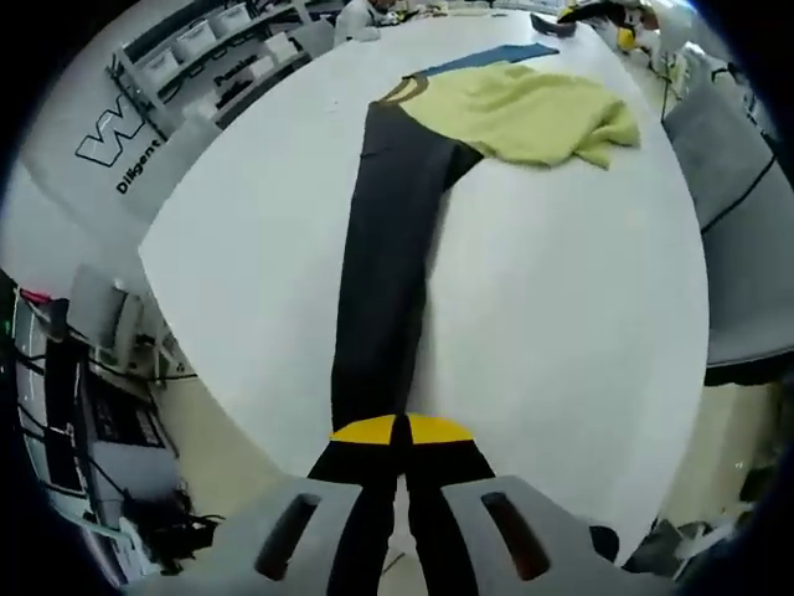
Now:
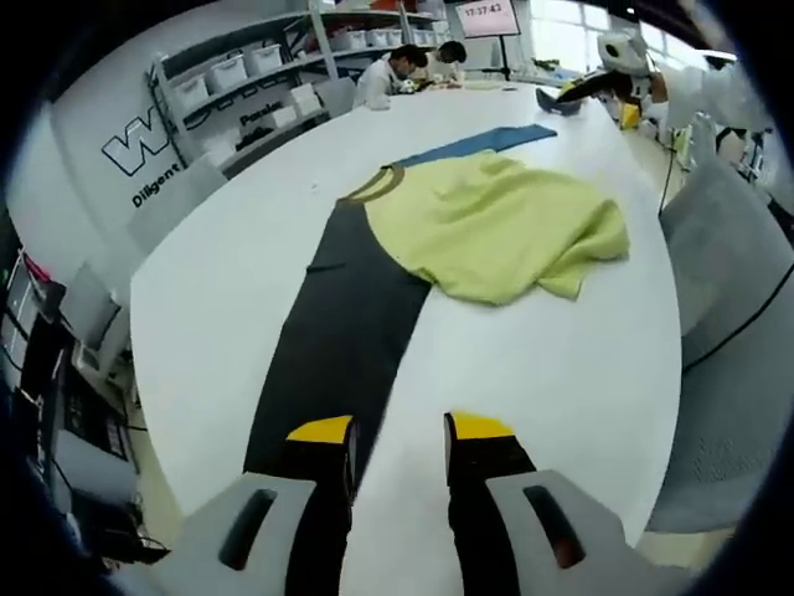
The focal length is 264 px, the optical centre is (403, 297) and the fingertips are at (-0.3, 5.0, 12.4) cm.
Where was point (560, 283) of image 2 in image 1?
[593, 154]
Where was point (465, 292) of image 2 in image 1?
[520, 157]
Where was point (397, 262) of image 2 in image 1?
[454, 139]
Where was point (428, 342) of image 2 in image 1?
[488, 202]
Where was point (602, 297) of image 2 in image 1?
[627, 172]
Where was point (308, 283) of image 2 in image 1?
[365, 166]
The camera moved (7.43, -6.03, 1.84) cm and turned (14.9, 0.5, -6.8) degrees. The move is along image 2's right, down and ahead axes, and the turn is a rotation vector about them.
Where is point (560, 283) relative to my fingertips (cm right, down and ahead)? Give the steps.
Match in image 1: (593, 154)
Lens distortion: too large to triangulate
Estimated depth: about 21.5 cm
Right of the camera: about 14.7 cm
Down from the camera: about -1.3 cm
Offset = (right, down, depth) - fingertips = (14.7, -1.3, 21.5) - (-0.3, 5.0, 12.4) = (15.0, -6.3, 9.1) cm
Is that point where the fingertips would close? no
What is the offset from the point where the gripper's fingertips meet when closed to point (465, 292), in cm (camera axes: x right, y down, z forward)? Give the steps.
Match in image 1: (520, 157)
Lens distortion: too large to triangulate
Estimated depth: about 23.0 cm
Right of the camera: about 5.6 cm
Down from the camera: about -0.5 cm
Offset = (right, down, depth) - fingertips = (5.6, -0.5, 23.0) - (-0.3, 5.0, 12.4) = (5.9, -5.5, 10.6) cm
Is that point where the fingertips would close? no
